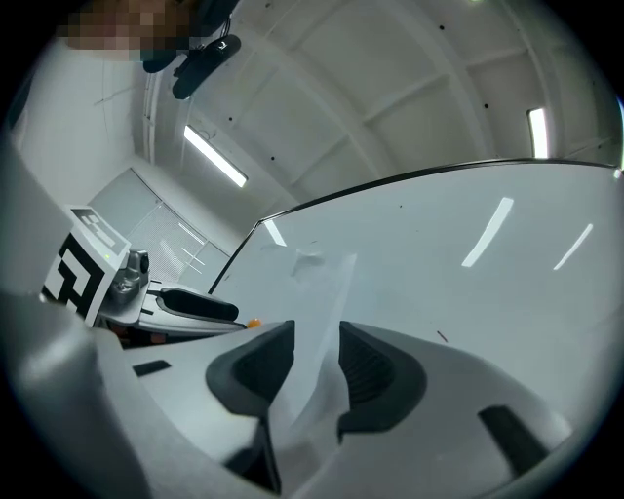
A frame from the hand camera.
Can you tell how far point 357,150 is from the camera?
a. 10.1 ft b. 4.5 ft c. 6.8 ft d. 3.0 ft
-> c. 6.8 ft
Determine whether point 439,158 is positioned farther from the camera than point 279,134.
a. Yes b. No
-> b. No
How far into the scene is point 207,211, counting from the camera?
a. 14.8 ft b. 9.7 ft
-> b. 9.7 ft
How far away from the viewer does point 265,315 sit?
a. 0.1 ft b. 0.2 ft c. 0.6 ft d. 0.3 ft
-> c. 0.6 ft
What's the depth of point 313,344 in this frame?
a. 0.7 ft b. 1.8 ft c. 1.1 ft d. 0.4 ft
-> d. 0.4 ft
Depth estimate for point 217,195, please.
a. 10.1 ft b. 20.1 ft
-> a. 10.1 ft
